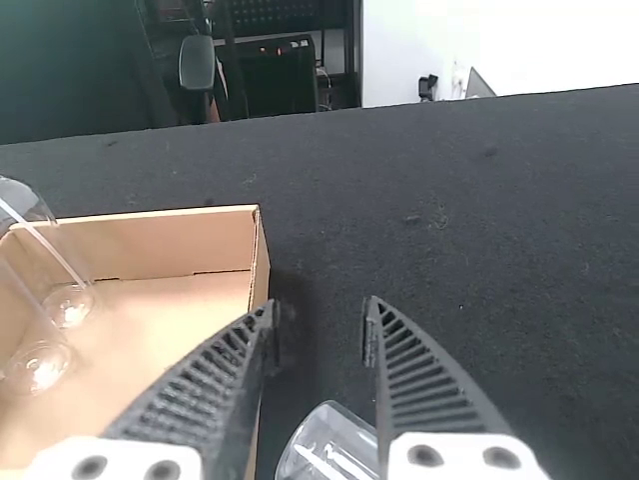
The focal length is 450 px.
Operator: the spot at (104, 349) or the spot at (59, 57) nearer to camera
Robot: The spot at (104, 349).
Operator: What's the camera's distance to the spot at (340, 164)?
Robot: 14.8 inches.
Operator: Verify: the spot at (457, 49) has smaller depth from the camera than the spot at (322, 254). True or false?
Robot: False.
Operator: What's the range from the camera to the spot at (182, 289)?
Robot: 11.3 inches.
